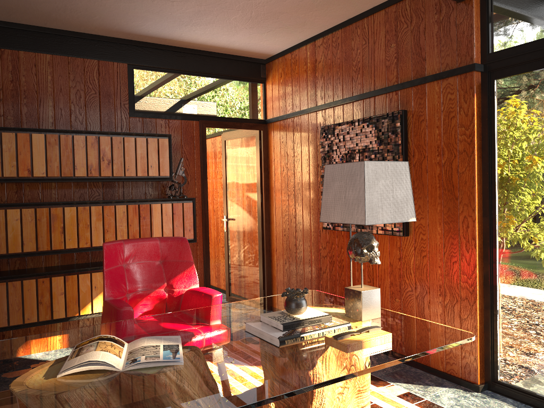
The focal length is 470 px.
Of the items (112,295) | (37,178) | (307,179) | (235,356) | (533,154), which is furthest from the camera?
(307,179)

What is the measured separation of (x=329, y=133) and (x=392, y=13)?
101 cm

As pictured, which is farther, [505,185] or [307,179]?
[307,179]

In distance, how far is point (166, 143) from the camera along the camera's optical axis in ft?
12.9

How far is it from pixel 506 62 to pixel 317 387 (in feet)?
7.21

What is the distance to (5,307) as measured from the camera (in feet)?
10.9

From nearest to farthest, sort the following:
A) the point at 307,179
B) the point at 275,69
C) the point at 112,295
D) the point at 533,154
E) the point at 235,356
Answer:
the point at 235,356 < the point at 533,154 < the point at 112,295 < the point at 307,179 < the point at 275,69

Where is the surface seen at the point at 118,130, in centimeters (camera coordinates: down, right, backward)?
(-62, -132, -403)

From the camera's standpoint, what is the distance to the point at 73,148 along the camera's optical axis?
3570 millimetres

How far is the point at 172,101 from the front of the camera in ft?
14.1

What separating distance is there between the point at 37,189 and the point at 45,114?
601 mm

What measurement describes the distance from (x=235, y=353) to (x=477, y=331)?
1755 millimetres

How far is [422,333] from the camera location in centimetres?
198

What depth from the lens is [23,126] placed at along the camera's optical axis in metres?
3.65

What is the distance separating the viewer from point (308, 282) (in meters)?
4.31

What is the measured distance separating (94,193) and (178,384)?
2.77m

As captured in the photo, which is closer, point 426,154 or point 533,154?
point 533,154

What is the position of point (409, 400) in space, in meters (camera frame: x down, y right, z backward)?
(1.15, 0.80, -2.76)

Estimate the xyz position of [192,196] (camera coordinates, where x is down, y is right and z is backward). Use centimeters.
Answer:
(-7, -74, -439)

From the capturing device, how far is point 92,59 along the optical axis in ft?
12.8

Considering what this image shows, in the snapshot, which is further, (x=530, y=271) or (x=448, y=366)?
(x=448, y=366)

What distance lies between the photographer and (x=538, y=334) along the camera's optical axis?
8.60 feet

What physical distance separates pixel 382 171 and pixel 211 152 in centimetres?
413
